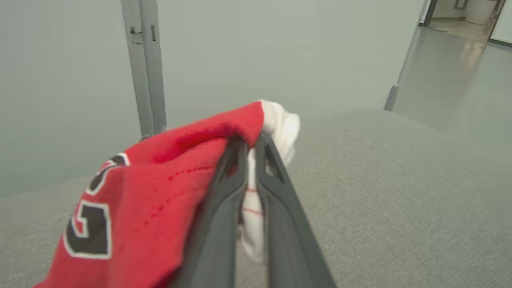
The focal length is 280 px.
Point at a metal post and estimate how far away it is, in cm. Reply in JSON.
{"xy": [142, 32], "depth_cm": 59.7}
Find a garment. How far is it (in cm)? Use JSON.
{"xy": [146, 203], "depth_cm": 7.3}
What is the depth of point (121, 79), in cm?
61.0
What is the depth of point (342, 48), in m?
0.909
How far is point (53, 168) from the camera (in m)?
0.621
